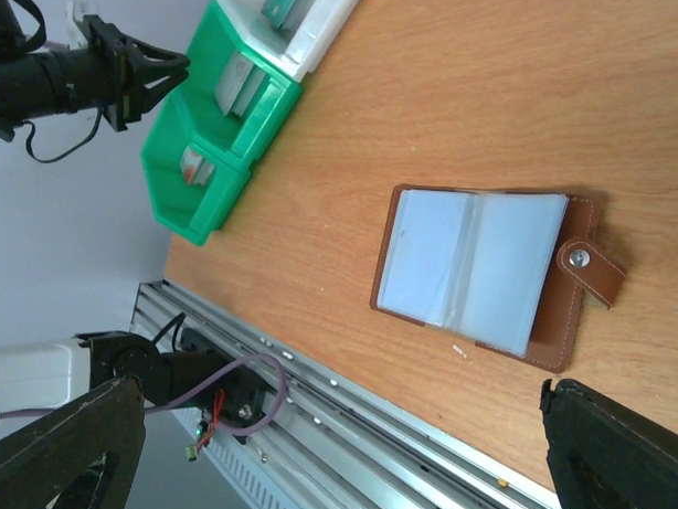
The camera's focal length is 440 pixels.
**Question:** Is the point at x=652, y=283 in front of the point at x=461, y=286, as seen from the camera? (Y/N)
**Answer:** Y

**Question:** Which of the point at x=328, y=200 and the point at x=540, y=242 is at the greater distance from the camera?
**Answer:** the point at x=328, y=200

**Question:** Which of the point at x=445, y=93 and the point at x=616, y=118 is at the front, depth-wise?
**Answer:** the point at x=616, y=118

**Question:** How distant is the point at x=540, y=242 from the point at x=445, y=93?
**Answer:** 0.15 metres

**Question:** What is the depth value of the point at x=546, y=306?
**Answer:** 0.25 metres

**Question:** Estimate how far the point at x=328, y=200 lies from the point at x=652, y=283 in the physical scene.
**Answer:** 0.27 metres

